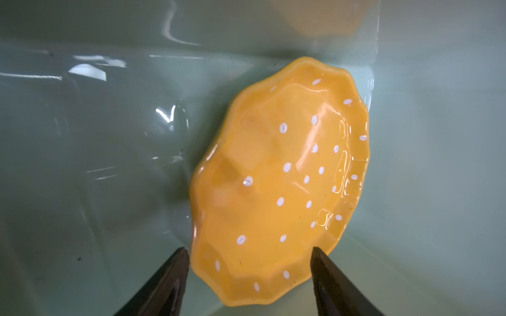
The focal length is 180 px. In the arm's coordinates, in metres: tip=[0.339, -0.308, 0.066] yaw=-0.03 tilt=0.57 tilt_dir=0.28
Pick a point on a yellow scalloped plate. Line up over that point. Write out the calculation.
Yellow scalloped plate: pixel (280, 174)
Where the gripper would land: (219, 217)
Offset right in the image: about 0.053 m
Offset up in the image: about 0.018 m
Image right, in the arm's axes = (cos(yaw), sin(yaw)) = (cos(-0.03), sin(-0.03)) = (1.000, -0.030)
Image up, in the arm's axes = (-sin(yaw), cos(yaw)) = (0.030, 1.000)
Move = offset right * image right + offset up * image up = 0.053 * (1.000, -0.030) + 0.018 * (0.030, 1.000) = (0.054, 0.016) m
Target = tip + move = (0.339, -0.308) + (0.054, 0.016) = (0.393, -0.292) m
Distance to move = sqrt(0.054^2 + 0.016^2) = 0.056 m
Lined up already (within 0.02 m)? 0.056 >= 0.02, so no
